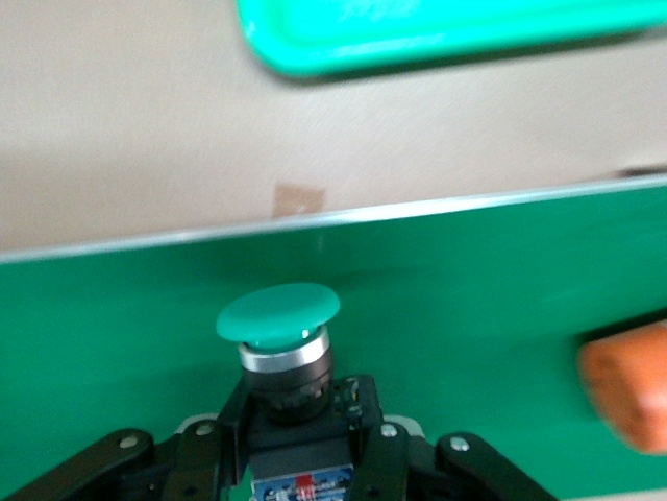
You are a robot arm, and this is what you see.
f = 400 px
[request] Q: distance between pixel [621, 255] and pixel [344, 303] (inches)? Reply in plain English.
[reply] Going straight from pixel [621, 255] to pixel [344, 303] covers 4.8 in.
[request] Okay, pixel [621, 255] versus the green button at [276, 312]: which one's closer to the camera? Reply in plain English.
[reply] Measured from the camera, the closer of pixel [621, 255] and the green button at [276, 312] is the green button at [276, 312].
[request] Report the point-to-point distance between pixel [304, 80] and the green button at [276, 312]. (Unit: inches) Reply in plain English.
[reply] A straight line from pixel [304, 80] to the green button at [276, 312] would be 5.8 in long.
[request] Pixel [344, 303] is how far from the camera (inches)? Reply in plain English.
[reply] The camera sees pixel [344, 303] at a depth of 6.8 in.
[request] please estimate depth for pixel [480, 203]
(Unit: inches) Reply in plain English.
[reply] The distance from the camera to pixel [480, 203] is 6.7 in.
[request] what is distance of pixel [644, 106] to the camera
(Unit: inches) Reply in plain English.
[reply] The depth of pixel [644, 106] is 8.9 in.
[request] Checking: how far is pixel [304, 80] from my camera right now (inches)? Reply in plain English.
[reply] The depth of pixel [304, 80] is 8.8 in.
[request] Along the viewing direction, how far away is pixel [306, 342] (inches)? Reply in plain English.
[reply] The estimated depth of pixel [306, 342] from the camera is 4.7 in.
